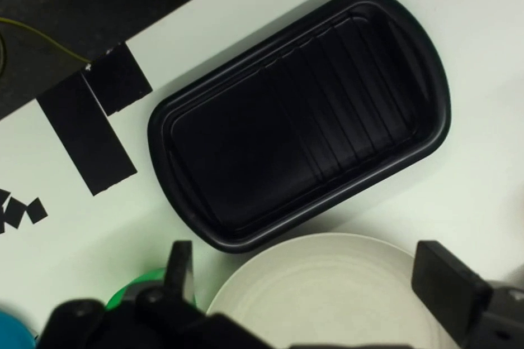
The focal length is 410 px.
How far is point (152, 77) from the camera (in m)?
0.377
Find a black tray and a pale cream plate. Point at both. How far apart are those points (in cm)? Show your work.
Black tray: at (298, 118), depth ≈ 37.1 cm
Pale cream plate: at (326, 296), depth ≈ 39.6 cm
Gap in the image plane ≈ 17.1 cm
Depth gap = 39.6 − 37.1 = 2.5 cm
Straight-line distance = √(gap in the image plane² + depth gap²) = √(17.1² + 2.5²) = 17.3 cm
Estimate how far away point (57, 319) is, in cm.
10.5
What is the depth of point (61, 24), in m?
1.166
